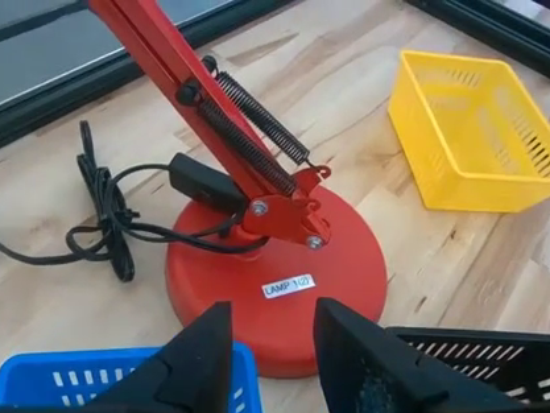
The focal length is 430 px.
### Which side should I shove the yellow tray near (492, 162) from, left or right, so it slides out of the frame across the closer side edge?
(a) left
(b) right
(a)

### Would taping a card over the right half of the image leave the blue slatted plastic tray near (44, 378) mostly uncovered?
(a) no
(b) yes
(b)

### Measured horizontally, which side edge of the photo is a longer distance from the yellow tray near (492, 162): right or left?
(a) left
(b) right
(a)

